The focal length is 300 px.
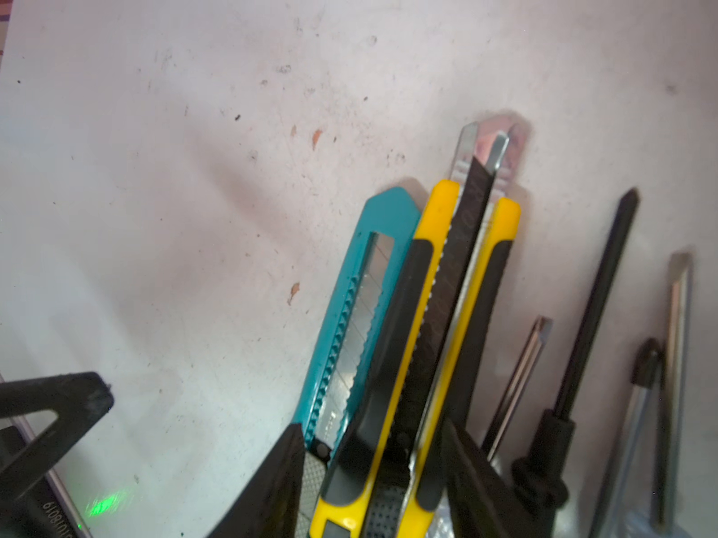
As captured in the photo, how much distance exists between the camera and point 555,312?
0.095 m

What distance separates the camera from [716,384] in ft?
0.257

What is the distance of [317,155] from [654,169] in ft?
0.375

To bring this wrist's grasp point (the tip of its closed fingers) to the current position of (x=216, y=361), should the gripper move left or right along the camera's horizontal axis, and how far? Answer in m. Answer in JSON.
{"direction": "left", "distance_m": 0.076}

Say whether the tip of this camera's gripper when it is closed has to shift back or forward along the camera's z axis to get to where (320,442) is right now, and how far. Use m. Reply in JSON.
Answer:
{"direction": "forward", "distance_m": 0.028}

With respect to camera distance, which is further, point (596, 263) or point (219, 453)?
point (219, 453)

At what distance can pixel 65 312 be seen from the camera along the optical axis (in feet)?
0.734

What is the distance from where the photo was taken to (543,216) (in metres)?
0.095

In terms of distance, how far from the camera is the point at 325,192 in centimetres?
12.9

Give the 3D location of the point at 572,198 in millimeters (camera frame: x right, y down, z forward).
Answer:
(67, -21, 92)

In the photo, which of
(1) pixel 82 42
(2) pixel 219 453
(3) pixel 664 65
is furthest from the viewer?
(1) pixel 82 42

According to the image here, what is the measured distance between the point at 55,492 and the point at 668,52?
407mm

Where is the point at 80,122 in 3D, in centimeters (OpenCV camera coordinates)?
(-18.6, -9.2, 20.8)

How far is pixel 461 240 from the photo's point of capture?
9.3 centimetres

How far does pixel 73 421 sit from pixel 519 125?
0.183 m

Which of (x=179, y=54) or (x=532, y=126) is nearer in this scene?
(x=532, y=126)

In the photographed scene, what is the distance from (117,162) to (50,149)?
0.273 feet

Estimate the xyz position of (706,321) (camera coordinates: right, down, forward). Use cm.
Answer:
(9.5, 1.3, 7.9)

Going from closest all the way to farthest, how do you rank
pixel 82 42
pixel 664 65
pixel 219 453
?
pixel 664 65 → pixel 219 453 → pixel 82 42

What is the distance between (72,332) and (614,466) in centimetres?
30.9

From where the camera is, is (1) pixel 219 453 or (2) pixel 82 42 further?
(2) pixel 82 42

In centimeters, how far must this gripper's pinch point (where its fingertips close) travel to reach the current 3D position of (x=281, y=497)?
3.1

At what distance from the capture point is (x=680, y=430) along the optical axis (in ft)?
0.258

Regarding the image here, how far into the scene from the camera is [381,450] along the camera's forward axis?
0.098 metres

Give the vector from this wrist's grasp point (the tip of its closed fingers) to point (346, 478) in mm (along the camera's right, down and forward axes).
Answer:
(-6, 15, 7)

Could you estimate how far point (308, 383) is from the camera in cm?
12.3

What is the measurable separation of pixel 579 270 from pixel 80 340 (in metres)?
0.295
